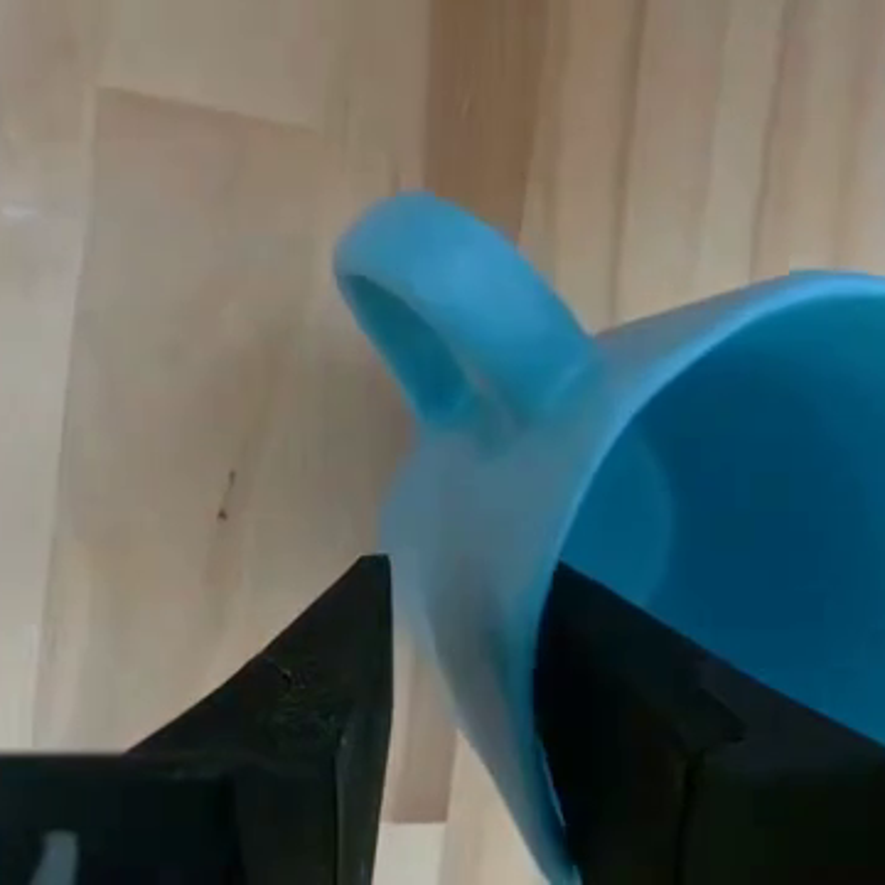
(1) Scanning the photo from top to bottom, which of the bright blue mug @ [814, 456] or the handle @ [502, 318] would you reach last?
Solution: the bright blue mug
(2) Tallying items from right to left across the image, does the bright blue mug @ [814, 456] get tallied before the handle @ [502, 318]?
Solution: yes
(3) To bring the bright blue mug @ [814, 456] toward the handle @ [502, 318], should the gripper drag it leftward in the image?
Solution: yes
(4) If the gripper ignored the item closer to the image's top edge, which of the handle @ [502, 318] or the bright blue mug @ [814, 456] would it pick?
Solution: the bright blue mug
